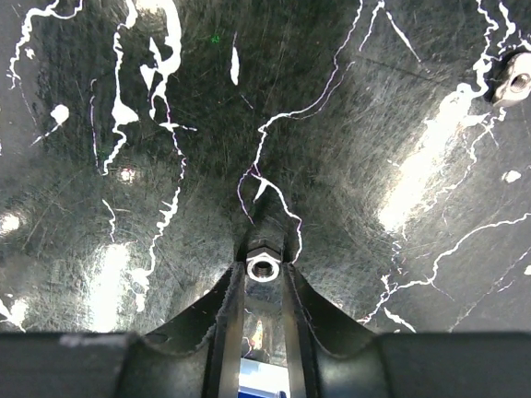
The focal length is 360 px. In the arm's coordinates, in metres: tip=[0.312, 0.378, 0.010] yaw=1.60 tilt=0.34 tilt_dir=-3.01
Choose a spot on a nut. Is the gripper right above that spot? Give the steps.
Nut: at (264, 262)
Going straight down, the gripper lands at: (262, 271)
Gap right in the picture ≈ 0.001 m
Gap up in the picture ≈ 0.004 m
Picture right, in the arm's axes = (cos(yaw), sin(yaw)) = (cos(1.60), sin(1.60)) = (-0.029, 1.000)
Picture up, in the arm's axes = (-sin(yaw), cos(yaw)) = (-1.000, -0.029)
Move = gap right · picture right + gap up · picture up = 0.001 · (-0.029, 1.000) + 0.004 · (-1.000, -0.029) = (-0.004, 0.001) m
Goal = tip + move = (0.312, 0.378) + (-0.004, 0.001) = (0.308, 0.379) m
Distance to move = √((-0.004)² + 0.001²) = 0.004 m
Lined up (within 0.02 m)? 0.004 < 0.02, so yes
